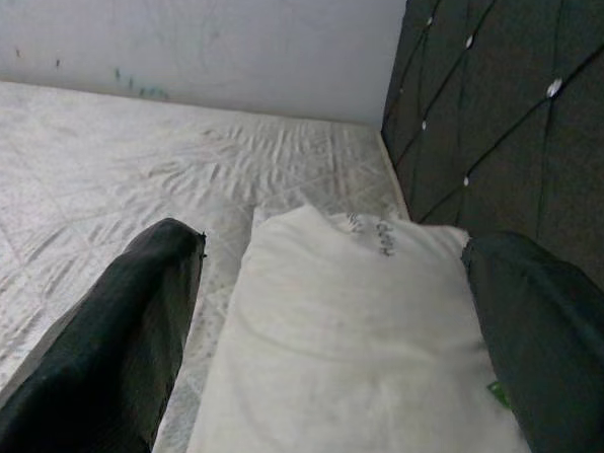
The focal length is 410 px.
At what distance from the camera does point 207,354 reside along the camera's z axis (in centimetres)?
53.3

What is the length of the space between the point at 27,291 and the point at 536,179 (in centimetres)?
66.3

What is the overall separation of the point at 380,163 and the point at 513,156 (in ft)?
1.830

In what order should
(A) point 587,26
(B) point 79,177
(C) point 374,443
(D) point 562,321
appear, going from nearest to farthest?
1. (D) point 562,321
2. (C) point 374,443
3. (A) point 587,26
4. (B) point 79,177

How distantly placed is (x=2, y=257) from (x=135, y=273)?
708mm

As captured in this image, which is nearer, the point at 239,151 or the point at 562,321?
the point at 562,321

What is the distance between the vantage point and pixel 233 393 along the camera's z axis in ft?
1.149

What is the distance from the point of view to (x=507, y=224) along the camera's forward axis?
0.474 m

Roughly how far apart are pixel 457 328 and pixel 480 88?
35.8 centimetres

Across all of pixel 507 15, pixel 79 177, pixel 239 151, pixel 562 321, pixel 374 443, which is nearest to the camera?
pixel 562 321

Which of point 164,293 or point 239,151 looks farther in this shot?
point 239,151

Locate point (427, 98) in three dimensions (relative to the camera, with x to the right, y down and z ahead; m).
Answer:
(0.247, -0.251, 0.811)

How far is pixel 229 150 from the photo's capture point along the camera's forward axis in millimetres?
1010

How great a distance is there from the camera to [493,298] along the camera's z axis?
9.0cm

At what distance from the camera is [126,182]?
843 millimetres

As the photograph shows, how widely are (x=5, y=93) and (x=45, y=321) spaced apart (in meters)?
0.956

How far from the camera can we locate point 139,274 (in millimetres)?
70

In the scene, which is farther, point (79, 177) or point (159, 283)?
point (79, 177)

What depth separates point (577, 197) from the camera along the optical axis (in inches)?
14.28

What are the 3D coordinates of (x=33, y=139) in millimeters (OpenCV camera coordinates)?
(-628, -204, 961)

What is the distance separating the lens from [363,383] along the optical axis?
1.087 ft

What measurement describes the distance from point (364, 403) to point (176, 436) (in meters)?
0.240

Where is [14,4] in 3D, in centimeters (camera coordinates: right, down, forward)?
(-81.4, -62.9, 116.6)
